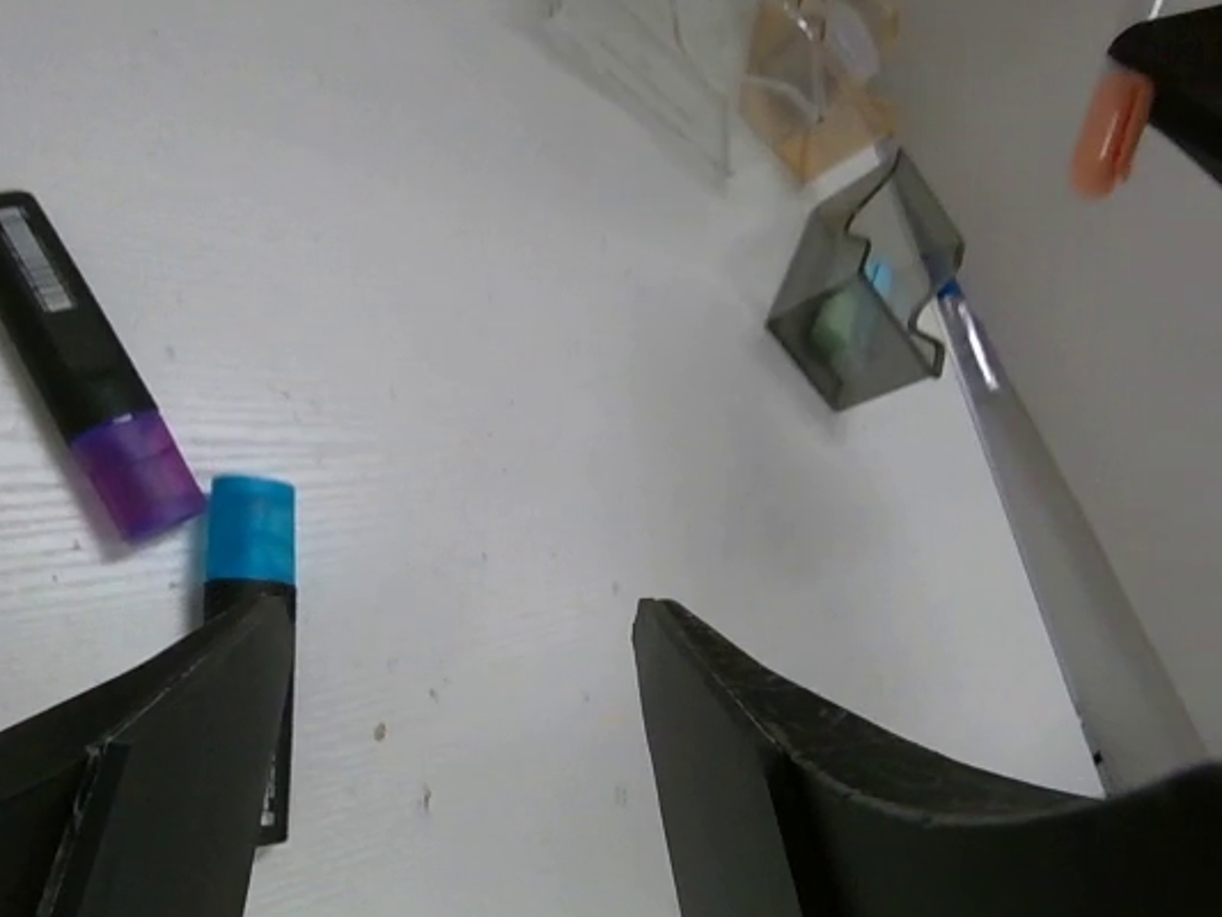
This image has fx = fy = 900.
**Hey, how wide's the blue cap?**
2.5 cm

**Calculate the distance from the blue cap seen at <251, 510> to the purple-ended marker seen at <88, 383>.**
5.6 cm

